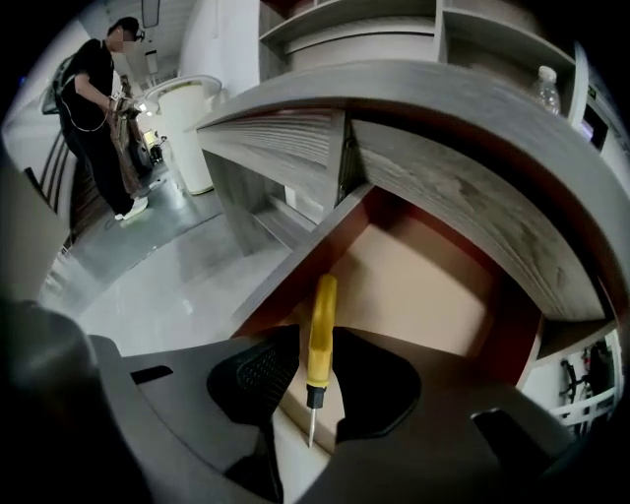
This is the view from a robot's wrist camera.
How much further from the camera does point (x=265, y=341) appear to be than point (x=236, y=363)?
2.1 cm

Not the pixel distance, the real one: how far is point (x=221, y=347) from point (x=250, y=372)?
1.8 cm

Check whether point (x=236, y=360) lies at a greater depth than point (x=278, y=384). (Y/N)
N

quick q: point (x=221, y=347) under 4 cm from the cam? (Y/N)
N

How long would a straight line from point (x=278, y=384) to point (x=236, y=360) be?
4.5 cm

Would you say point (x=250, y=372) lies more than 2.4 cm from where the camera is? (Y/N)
Y

